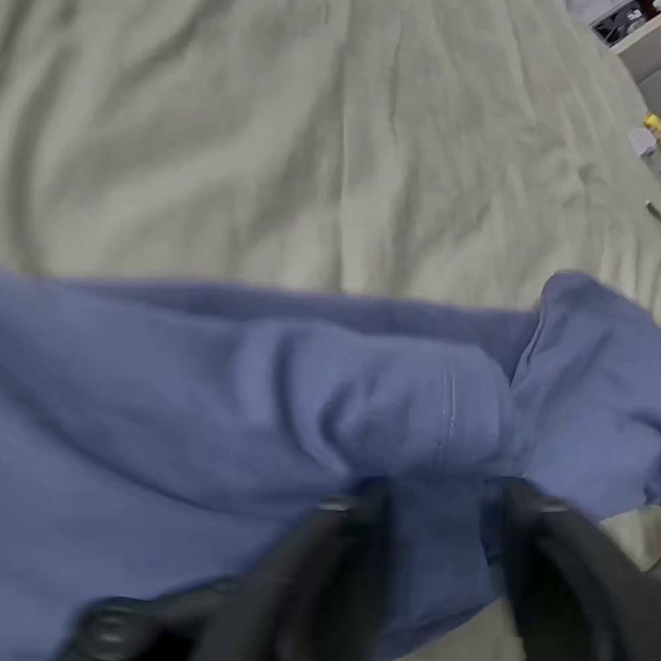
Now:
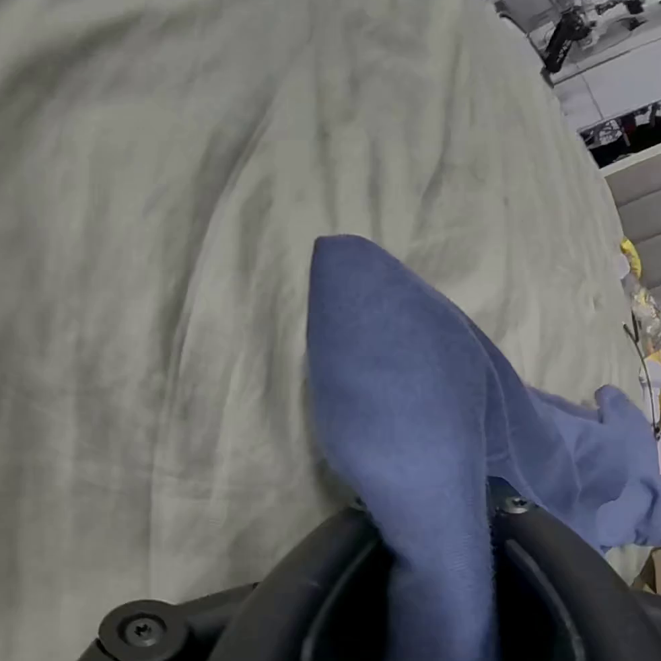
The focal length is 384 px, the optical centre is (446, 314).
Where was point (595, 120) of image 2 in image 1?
[608, 8]
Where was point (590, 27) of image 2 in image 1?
out of view
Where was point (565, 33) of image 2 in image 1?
out of view
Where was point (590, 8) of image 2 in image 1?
out of view
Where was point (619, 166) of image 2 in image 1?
[632, 39]
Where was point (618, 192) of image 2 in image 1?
[636, 66]
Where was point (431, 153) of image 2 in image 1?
[184, 31]
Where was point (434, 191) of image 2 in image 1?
[172, 68]
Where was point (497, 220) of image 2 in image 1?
[320, 75]
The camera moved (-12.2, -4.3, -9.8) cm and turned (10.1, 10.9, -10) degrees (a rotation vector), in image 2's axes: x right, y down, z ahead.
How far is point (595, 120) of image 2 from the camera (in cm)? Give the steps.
Match in image 1: (608, 8)
Lens distortion: too large to triangulate
Depth by eye ≈ 254.2 cm
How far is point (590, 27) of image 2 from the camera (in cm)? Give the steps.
Match in image 1: out of view, so can't triangulate
Depth by eye ≈ 209.1 cm
